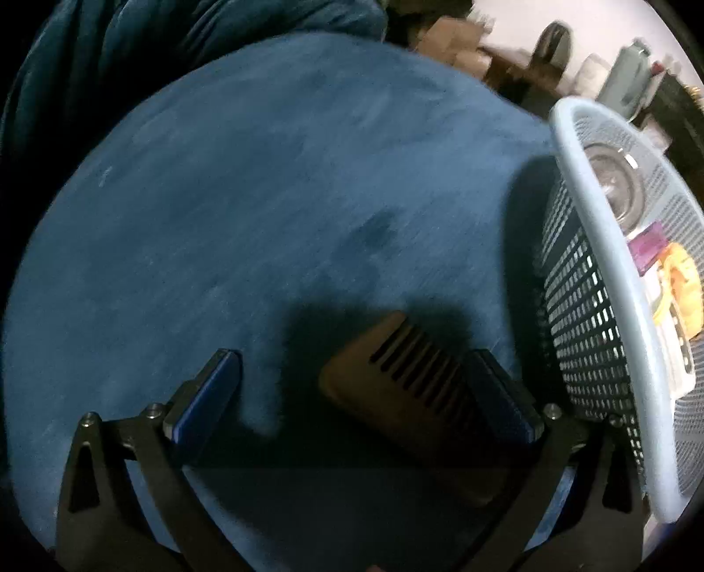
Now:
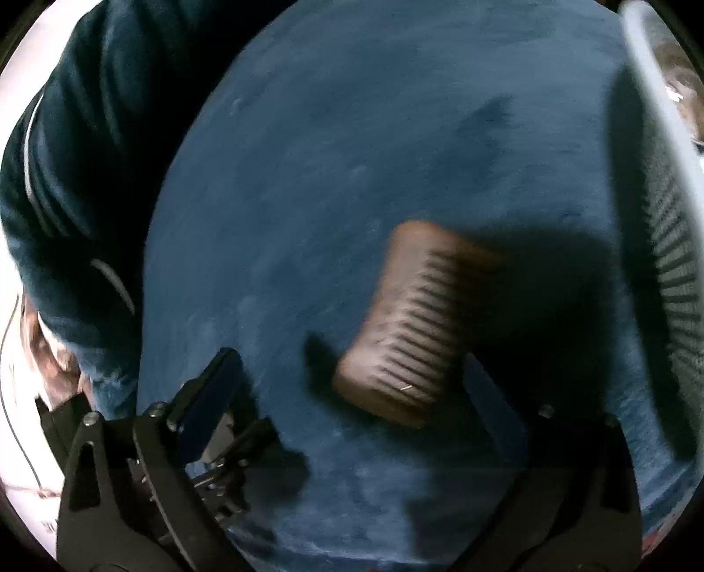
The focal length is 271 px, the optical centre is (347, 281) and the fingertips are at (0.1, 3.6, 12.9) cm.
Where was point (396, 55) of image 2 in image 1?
[272, 151]
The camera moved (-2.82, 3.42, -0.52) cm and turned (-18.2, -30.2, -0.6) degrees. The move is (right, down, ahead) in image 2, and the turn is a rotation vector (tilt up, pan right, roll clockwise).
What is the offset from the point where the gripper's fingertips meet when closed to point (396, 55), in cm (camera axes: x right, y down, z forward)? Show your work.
Same point in image 1: (272, 151)
Lens distortion: too large to triangulate
Depth by eye ≈ 16.1 cm
Right of the camera ≈ 3.9 cm
Down from the camera ≈ -18.4 cm
Offset = (right, down, depth) - fingertips = (3.9, -18.4, 16.1) - (0.1, 3.6, 12.9) = (3.8, -22.0, 3.2) cm
Between the fingers? no
